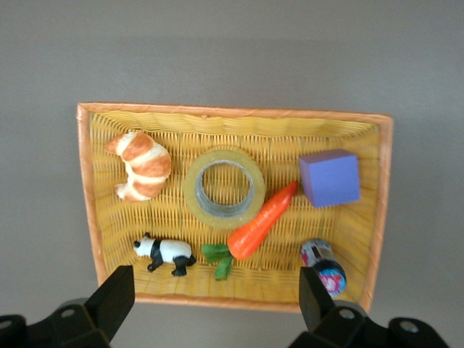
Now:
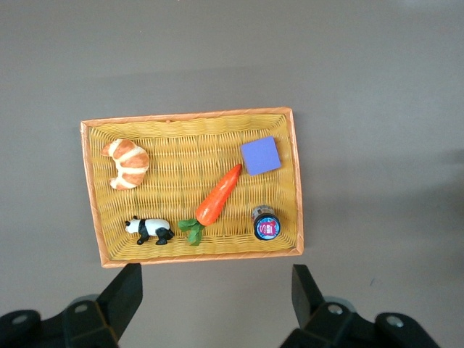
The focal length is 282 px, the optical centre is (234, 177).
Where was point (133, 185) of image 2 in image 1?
[148, 197]
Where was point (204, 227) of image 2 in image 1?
[236, 258]
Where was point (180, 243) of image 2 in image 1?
[202, 273]
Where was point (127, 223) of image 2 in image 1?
[137, 244]
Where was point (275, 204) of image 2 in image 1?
[336, 238]
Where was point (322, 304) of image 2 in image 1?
on the gripper
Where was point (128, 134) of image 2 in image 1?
[145, 125]
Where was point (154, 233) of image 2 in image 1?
[170, 260]
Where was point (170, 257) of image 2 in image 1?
[190, 296]
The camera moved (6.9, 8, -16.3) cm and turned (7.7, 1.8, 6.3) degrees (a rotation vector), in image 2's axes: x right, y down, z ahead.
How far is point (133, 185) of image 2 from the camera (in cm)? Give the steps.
In image 1: (148, 197)
Lens distortion: small
Without the rotation = (148, 197) rotated by (-7.7, -1.8, -6.3) degrees = (141, 246)
Parallax in y = 246 − 185 = 61 px
Pixels from centre = 246 − 177 = 69 px
Depth = (focal length × move down − pixels from centre × move ahead) / parallax = (282 × 8 − 69 × (-16.3)) / 61 = (2256 − (-1124.7)) / 61 = 3380.7 / 61 = 55.4 cm
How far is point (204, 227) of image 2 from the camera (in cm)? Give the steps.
In image 1: (236, 258)
Lens distortion: small
Without the rotation = (236, 258) rotated by (-7.7, -1.8, -6.3) degrees = (238, 301)
Parallax in y = 301 − 227 = 74 px
Pixels from centre = 301 − 177 = 124 px
Depth = (focal length × move down − pixels from centre × move ahead) / parallax = (282 × 8 − 124 × (-16.3)) / 74 = (2256 − (-2021.2)) / 74 = 4277.2 / 74 = 57.8 cm
